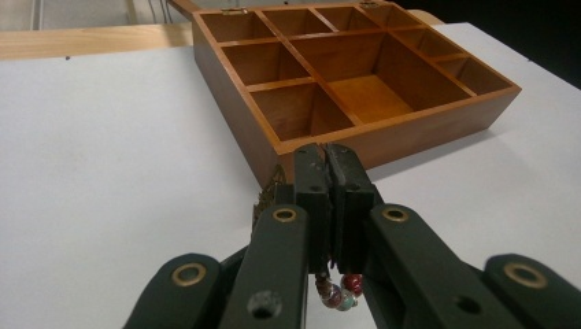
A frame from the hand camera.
What's the camera depth reading for pixel (125, 80)? Roughly is fine.
28 cm.
Where along the depth axis is pixel (281, 209), counting from the camera? Roughly is fine.
8 cm.
What distance separates pixel (39, 118) from the camera? Roughly is fine.
23 cm.
Less than 70 cm between the lens and pixel (435, 103)?
Yes.
Distance of pixel (570, 148) from the lens? Roughly is fine.
32 cm.
does pixel (524, 284) sit closer to the lens than pixel (362, 63) does
Yes.
